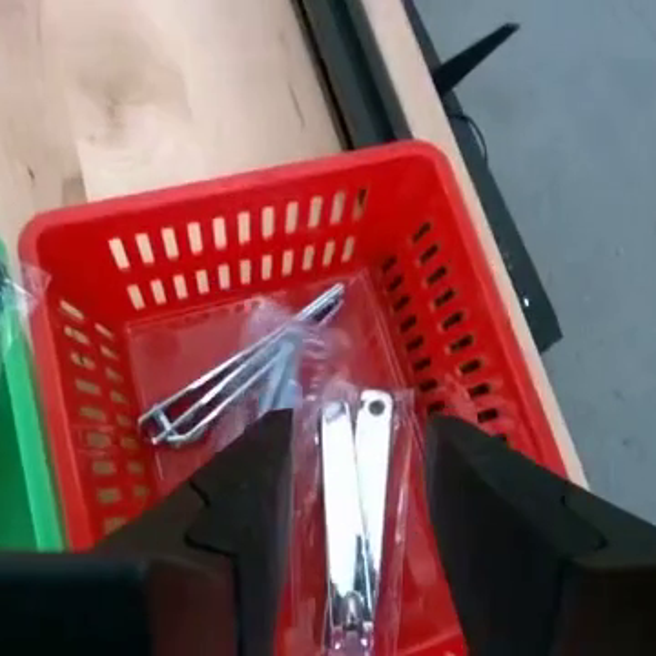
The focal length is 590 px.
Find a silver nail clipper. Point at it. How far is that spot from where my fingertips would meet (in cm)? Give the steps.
Where the fingertips would meet: at (362, 431), depth ≈ 10.9 cm
Silver nail clipper: at (352, 421), depth ≈ 19.1 cm
Forward = object depth - fingertip depth = 19.1 - 10.9 = 8.2 cm
Right of the fingertips ≈ 0.5 cm
Down from the fingertips ≈ 1.1 cm
Straight-line distance = sqrt(forward^2 + right^2 + down^2) = sqrt(8.2^2 + 0.5^2 + 1.1^2) = 8.3 cm
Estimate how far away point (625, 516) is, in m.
0.067
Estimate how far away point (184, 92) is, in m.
0.226
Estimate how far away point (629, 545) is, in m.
0.060
